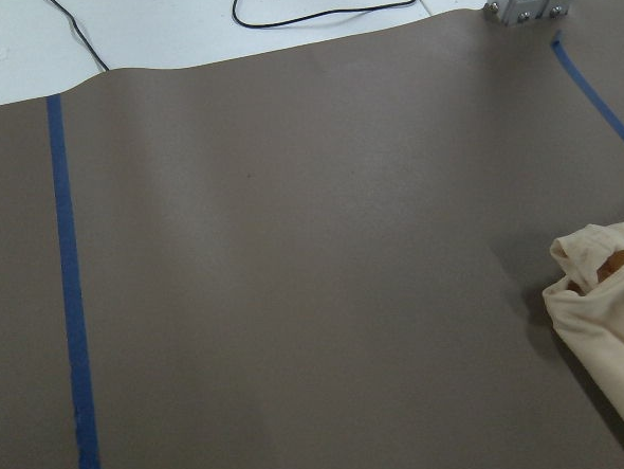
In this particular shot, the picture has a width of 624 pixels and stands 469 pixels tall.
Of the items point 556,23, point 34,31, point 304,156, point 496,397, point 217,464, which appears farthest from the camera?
point 34,31

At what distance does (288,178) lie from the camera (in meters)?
0.34

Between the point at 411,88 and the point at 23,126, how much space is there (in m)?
0.29

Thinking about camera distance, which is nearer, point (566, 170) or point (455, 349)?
point (455, 349)

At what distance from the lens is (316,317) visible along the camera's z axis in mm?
285

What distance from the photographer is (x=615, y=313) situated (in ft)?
0.91

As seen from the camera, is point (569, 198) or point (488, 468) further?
point (569, 198)

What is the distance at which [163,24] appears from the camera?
0.58m

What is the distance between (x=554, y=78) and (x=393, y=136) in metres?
0.15

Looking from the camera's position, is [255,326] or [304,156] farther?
[304,156]

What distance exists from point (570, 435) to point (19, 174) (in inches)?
14.55

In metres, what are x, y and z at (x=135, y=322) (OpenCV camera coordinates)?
(-0.100, 0.050, 0.280)

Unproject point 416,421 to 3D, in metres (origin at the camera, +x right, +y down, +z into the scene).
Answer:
(0.054, 0.098, 0.257)

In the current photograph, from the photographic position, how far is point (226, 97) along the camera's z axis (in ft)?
1.22

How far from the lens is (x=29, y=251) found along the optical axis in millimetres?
301

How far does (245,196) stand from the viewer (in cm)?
32.7

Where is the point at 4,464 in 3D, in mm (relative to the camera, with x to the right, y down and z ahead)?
(-151, 113, 241)

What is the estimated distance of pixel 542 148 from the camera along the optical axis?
1.167ft

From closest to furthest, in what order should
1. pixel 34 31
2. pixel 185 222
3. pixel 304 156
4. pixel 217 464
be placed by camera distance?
pixel 217 464, pixel 185 222, pixel 304 156, pixel 34 31

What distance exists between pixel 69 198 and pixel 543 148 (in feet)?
1.08

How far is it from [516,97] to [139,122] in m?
0.29

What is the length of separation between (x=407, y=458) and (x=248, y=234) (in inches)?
6.20

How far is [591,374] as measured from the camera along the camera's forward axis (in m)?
0.27
